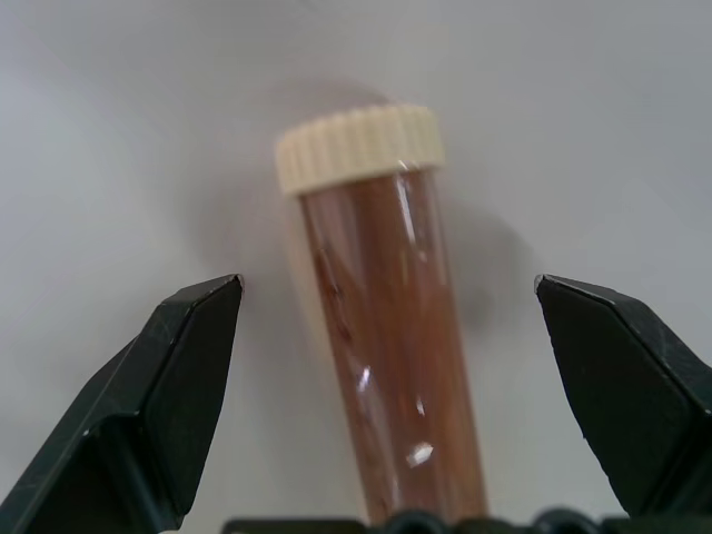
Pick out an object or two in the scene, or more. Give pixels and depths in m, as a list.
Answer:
- cream cap [358, 148]: 0.084 m
- loose tube [384, 335]: 0.088 m

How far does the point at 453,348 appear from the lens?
0.095 metres

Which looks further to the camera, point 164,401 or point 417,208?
point 417,208

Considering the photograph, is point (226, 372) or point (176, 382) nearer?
point (176, 382)

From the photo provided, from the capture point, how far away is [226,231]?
0.108m

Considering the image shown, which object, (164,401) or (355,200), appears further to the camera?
(355,200)

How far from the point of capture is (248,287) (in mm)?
108

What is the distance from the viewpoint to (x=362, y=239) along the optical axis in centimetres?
8.6

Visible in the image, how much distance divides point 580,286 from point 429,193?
0.036 meters

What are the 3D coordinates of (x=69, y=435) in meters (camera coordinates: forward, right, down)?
(0.057, -0.037, 0.022)

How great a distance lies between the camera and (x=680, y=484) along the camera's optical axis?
62 mm

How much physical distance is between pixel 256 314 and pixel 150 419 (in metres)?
0.048

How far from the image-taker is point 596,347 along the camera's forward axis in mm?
79

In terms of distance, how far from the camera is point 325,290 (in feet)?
0.295

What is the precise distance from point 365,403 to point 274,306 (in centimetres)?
3.2

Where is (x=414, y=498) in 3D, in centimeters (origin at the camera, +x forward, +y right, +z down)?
(9.4, 1.3, 5.0)

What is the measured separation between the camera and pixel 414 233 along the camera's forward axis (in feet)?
0.284

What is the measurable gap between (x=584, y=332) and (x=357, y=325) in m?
0.044
